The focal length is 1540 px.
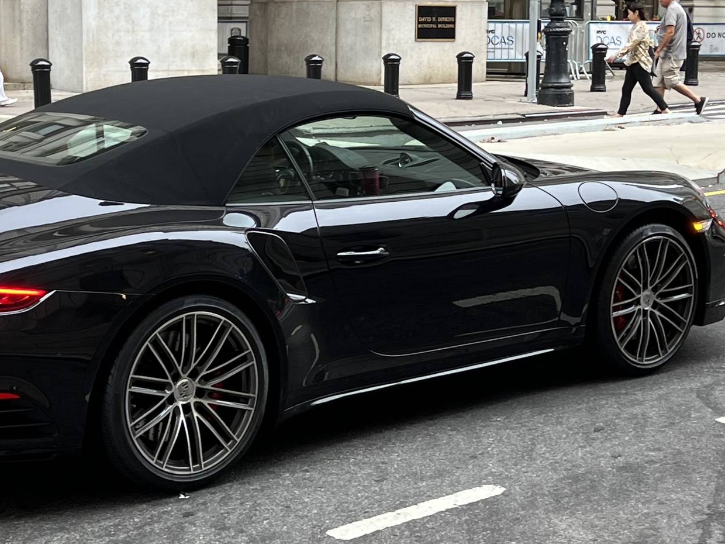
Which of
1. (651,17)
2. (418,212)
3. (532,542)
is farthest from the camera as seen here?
(651,17)

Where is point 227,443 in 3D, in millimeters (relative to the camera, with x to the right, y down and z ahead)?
(-488, 616, 5554)

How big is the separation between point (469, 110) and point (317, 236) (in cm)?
1572

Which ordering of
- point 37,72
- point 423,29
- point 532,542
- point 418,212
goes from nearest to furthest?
1. point 532,542
2. point 418,212
3. point 37,72
4. point 423,29

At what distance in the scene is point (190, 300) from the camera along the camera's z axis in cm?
532

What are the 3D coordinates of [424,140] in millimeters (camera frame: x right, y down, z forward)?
(255, -542, 6389)

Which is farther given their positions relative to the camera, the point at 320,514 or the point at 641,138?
the point at 641,138

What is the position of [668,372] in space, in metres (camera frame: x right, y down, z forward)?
(1.44, 0.47, 7.40)

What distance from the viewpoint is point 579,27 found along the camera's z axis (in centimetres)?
2868

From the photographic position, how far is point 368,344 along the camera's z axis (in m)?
5.96

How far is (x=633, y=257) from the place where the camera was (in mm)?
7012

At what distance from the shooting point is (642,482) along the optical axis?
574 cm

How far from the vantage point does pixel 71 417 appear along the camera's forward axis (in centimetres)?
507

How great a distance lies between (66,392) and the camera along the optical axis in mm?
5033

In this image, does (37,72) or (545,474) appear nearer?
(545,474)

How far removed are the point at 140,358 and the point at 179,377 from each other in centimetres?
20

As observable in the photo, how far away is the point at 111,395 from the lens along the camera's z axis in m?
5.14

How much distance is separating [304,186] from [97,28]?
1521 cm

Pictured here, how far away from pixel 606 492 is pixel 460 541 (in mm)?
781

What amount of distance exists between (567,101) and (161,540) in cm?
1863

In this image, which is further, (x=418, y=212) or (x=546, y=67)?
(x=546, y=67)

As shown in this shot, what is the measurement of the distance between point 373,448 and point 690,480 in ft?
3.98

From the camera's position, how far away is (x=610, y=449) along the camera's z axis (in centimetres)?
613
